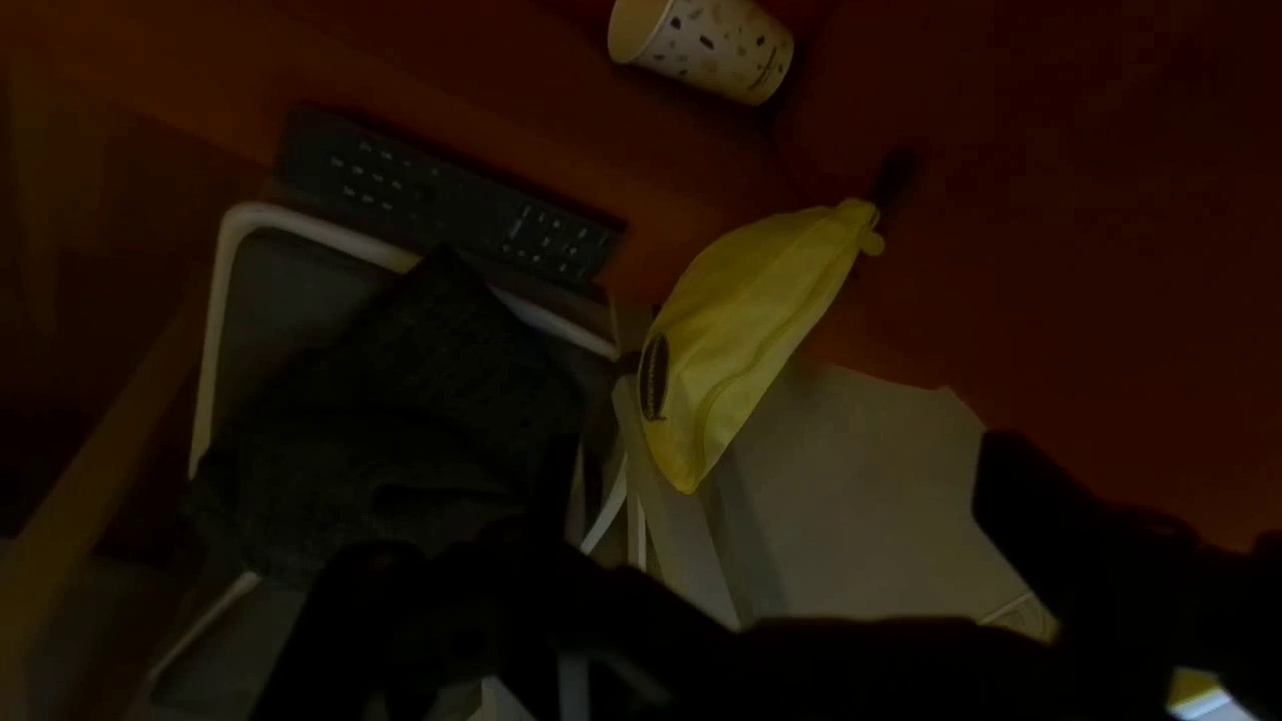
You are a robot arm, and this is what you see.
[INFO] the yellow bag at (758, 286) measured length (m): 0.165
[INFO] estimated width of the yellow bag at (758, 286) (m): 0.077
